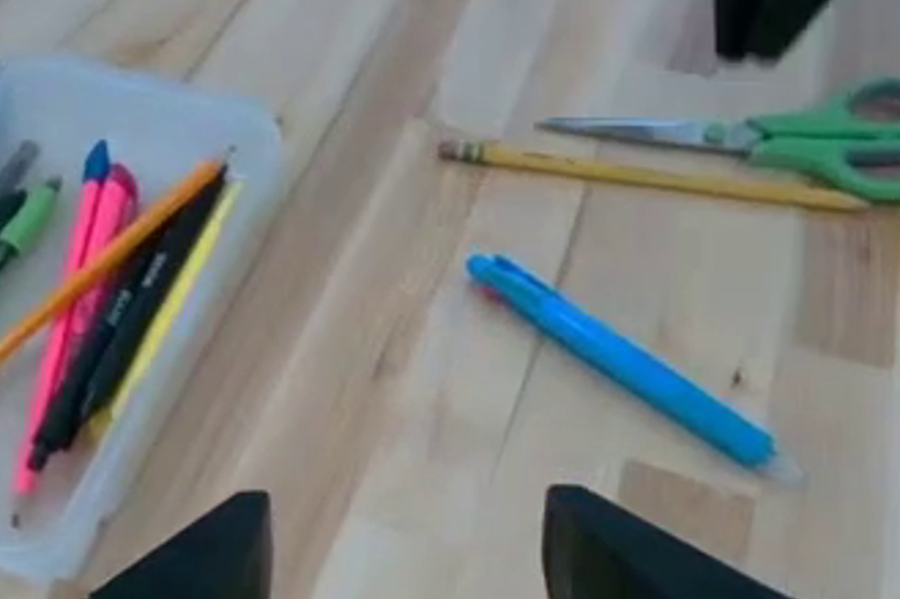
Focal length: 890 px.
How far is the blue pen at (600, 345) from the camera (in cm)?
33.4
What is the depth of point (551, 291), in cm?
35.5
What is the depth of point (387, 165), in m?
0.409
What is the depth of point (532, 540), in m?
0.308
